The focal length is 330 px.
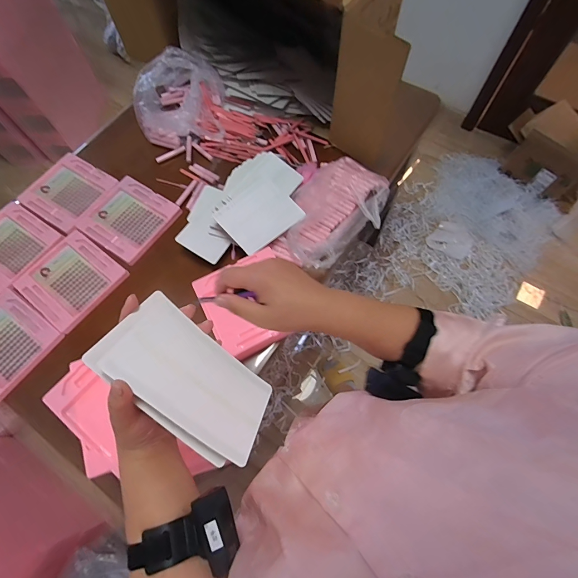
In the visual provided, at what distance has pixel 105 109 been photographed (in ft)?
7.106

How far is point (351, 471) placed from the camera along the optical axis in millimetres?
310

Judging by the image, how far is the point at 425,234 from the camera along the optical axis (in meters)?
1.736

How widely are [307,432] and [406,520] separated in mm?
171

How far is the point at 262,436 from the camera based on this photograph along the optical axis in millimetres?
1377

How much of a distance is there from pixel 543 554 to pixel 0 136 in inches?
102.85

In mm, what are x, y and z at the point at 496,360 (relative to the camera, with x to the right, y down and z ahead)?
(217, 75, 347)

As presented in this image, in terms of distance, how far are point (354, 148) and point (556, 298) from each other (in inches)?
52.72

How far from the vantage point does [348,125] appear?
0.832 m

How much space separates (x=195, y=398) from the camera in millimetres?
348

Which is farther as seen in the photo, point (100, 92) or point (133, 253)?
point (100, 92)

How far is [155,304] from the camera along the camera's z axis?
0.370 metres

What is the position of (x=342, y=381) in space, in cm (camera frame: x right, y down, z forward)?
(22.1, 38.6, 137.9)

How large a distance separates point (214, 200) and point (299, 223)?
222mm

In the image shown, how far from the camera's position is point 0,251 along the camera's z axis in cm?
83.5

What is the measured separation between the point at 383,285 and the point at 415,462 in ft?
4.663

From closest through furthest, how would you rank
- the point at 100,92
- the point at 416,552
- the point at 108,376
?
1. the point at 416,552
2. the point at 108,376
3. the point at 100,92

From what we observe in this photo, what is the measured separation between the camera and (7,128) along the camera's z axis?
1805mm

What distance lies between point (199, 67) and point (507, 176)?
1690 mm

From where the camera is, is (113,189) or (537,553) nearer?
(537,553)

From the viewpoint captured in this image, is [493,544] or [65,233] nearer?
[493,544]

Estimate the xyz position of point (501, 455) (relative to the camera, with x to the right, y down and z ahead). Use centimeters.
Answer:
(14.5, 11.4, 22.7)

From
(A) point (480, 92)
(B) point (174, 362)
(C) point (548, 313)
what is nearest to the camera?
(B) point (174, 362)
